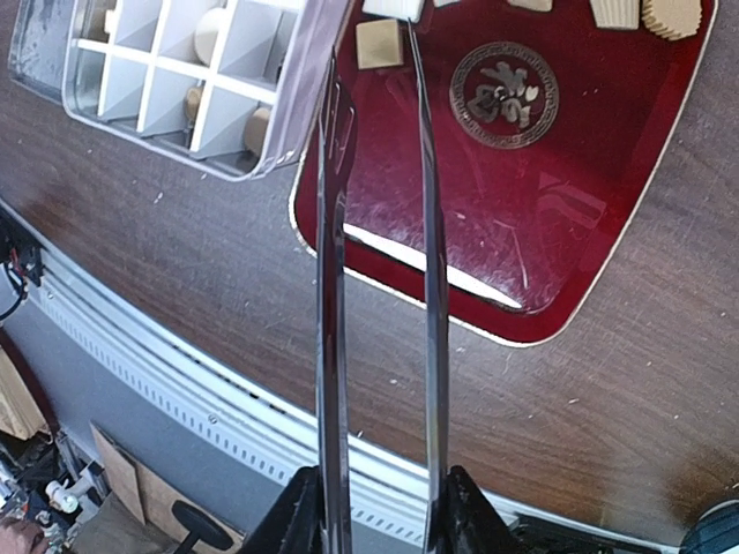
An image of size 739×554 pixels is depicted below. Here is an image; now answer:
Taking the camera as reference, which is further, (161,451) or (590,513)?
(161,451)

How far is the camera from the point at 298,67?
6.02 inches

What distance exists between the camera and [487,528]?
0.06 meters

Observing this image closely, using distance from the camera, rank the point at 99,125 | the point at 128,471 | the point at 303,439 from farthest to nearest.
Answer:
the point at 128,471 → the point at 303,439 → the point at 99,125

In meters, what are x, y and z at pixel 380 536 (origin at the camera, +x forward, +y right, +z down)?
(0.359, 0.006, 0.283)

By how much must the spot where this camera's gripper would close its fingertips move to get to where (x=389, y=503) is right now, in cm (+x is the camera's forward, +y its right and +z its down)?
(23.6, 1.2, 16.3)

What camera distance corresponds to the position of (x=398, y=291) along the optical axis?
0.22 meters

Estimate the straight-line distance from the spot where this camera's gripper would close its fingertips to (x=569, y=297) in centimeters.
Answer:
15.3

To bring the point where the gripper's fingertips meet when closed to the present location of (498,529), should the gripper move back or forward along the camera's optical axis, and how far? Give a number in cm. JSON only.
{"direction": "back", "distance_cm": 3.1}

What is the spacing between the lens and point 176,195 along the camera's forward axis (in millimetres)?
261

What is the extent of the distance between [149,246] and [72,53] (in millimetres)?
168

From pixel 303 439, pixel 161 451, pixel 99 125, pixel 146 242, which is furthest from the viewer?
pixel 161 451

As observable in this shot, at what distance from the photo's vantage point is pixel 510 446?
263mm

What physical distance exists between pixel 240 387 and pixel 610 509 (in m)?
0.35

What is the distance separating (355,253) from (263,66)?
121mm

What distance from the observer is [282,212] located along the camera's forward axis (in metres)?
0.24

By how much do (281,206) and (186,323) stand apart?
15.3 cm

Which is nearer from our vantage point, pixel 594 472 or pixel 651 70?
pixel 651 70

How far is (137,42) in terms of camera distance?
0.596ft

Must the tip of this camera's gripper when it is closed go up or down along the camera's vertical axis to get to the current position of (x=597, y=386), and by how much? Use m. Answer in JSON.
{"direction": "down", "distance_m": 0.020}

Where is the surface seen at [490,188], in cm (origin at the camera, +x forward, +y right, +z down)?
(19.6, 6.0, -4.5)

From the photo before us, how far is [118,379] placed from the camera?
0.39 metres

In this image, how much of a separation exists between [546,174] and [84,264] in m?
0.42

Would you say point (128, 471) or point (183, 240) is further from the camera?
point (128, 471)

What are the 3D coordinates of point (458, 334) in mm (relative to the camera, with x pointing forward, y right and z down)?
(238, 52, 37)

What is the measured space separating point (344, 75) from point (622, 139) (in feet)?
0.48

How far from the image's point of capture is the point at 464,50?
171 mm
